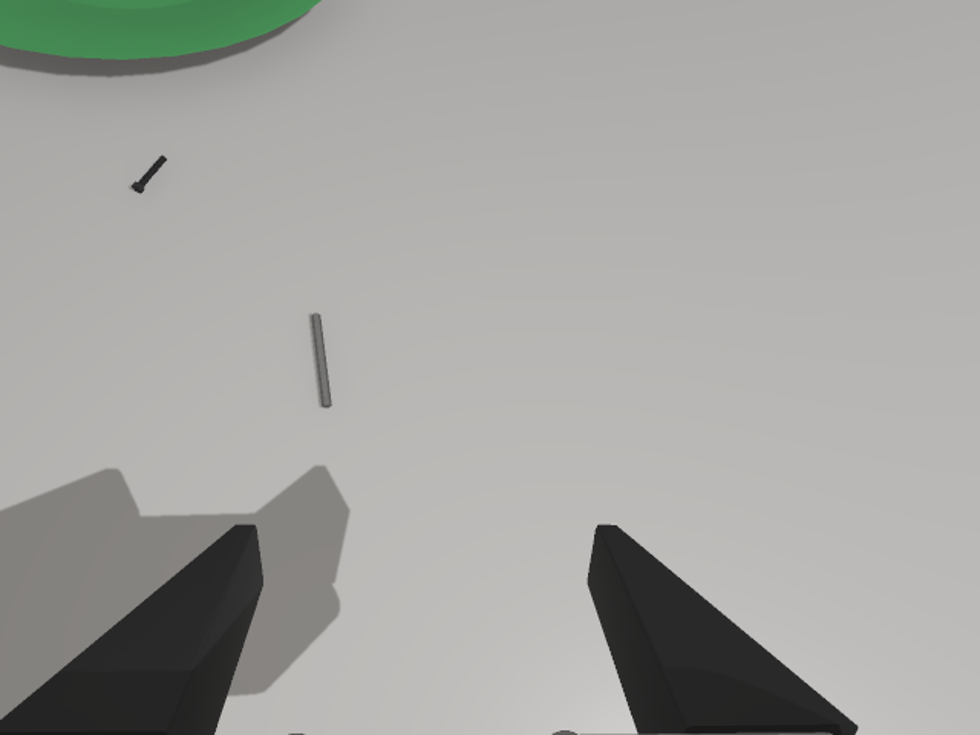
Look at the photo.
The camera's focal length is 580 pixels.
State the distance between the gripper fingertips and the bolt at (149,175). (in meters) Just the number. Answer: 0.218
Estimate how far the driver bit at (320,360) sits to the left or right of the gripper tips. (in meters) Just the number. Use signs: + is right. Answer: -0.042
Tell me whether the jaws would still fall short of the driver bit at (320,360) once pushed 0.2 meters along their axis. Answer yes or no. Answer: no
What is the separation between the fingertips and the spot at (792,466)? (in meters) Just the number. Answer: 0.199
